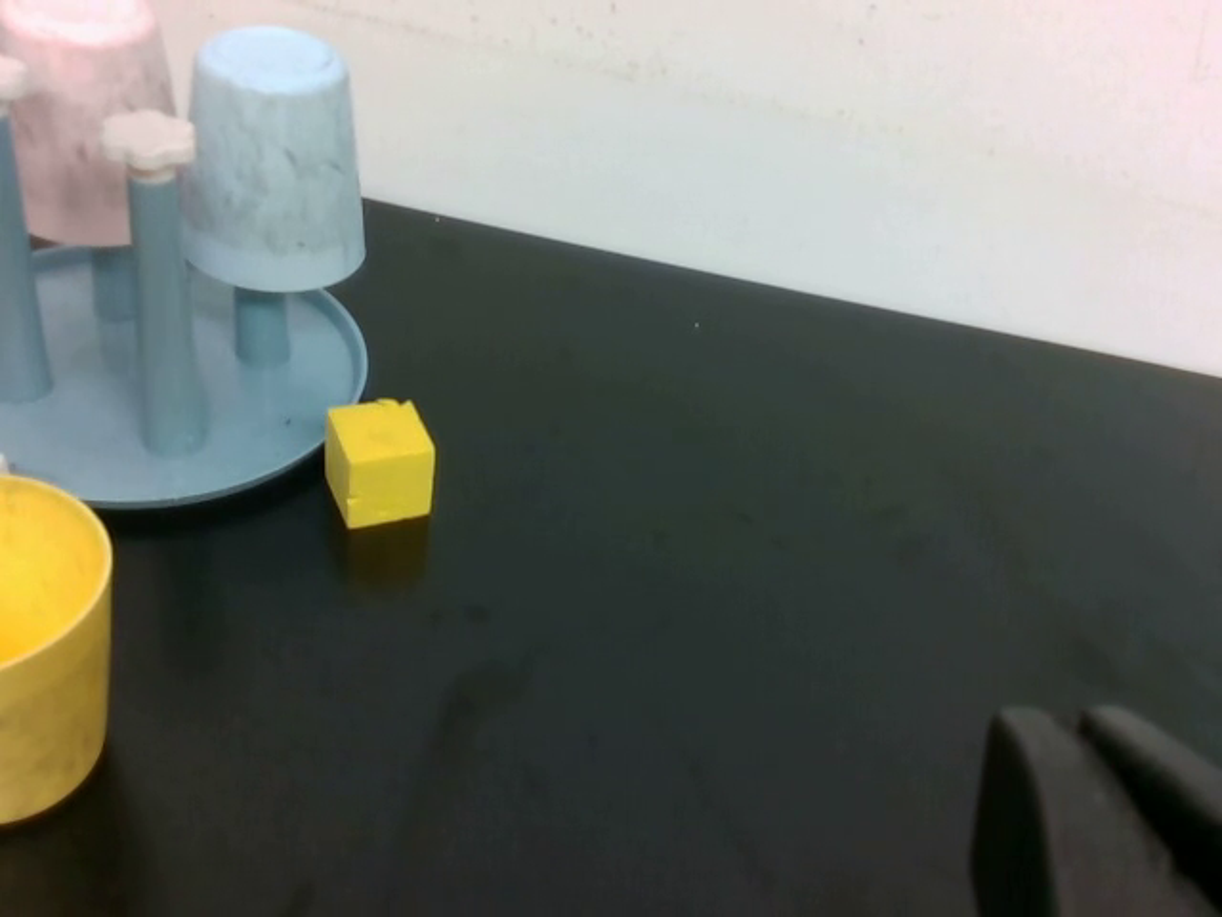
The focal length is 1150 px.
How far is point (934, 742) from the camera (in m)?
0.437
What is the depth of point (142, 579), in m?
0.427
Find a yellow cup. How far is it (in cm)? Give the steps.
Pixel: (58, 562)
Edges: (56, 490), (56, 803)
Span in pixels = 803 - 490 = 313 px
Physical span ~ 9.6 cm
Depth = focal length * physical span / span in pixels = 1150 * 9.6 / 313 = 35.3 cm
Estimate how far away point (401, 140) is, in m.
0.635
